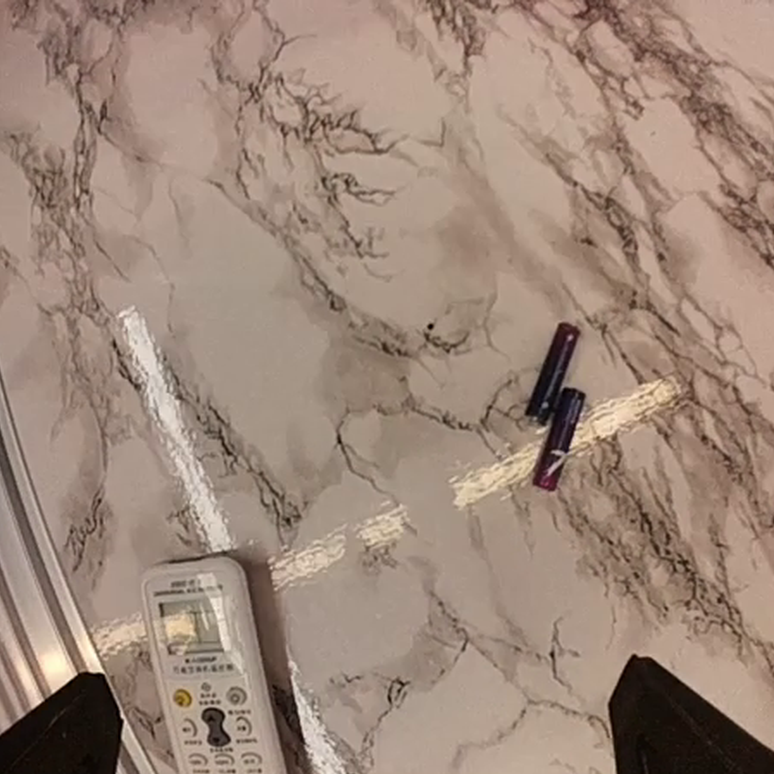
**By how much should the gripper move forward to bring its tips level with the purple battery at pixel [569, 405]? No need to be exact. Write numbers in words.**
fifteen centimetres

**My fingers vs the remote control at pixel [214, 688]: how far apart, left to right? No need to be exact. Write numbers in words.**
six centimetres to the left

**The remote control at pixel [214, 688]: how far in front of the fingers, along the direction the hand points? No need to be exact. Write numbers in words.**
nine centimetres

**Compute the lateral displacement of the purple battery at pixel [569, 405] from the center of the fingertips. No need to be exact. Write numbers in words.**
nine centimetres to the right

